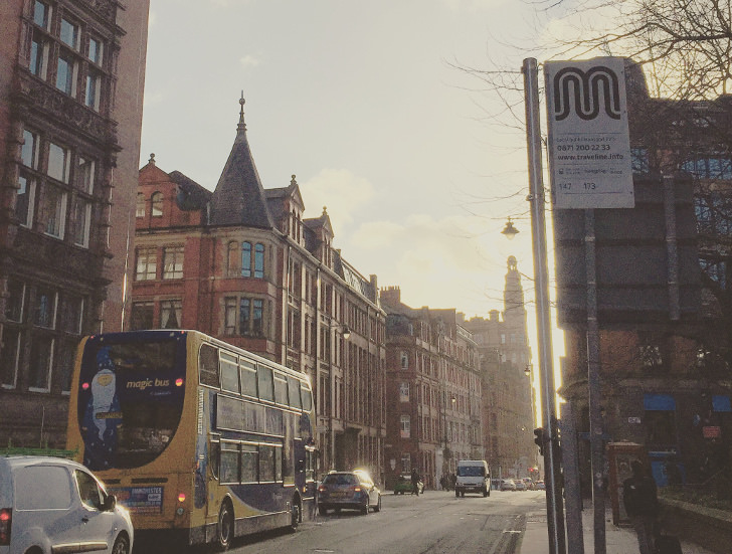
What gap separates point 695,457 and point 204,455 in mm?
29641

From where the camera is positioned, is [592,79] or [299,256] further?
[299,256]

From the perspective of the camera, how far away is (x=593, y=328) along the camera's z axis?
213 inches

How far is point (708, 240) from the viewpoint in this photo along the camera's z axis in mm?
15773

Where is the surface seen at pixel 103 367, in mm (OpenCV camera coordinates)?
(-5162, 1776, 15016)

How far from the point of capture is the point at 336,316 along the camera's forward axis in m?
60.8

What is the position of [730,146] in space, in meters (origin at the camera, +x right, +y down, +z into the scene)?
(6.04, -2.17, 12.67)

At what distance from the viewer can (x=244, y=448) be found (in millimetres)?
17156

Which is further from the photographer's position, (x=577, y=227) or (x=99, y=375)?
(x=99, y=375)

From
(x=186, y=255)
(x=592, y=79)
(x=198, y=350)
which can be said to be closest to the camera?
(x=592, y=79)

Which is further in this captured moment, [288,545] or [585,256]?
[288,545]

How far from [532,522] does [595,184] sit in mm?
21523

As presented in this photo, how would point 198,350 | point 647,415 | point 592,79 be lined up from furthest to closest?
point 647,415
point 198,350
point 592,79

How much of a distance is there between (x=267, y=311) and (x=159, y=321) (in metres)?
6.39

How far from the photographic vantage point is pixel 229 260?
45062 millimetres

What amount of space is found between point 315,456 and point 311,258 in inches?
1174

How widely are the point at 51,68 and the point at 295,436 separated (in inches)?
524

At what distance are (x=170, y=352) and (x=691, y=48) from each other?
10.3 metres

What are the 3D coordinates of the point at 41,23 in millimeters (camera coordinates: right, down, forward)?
(-9850, -7697, 23234)

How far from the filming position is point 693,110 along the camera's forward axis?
12.3 metres

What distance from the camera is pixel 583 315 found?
19.0ft

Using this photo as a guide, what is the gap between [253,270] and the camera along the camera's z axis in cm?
4538

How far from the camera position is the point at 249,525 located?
57.4 ft
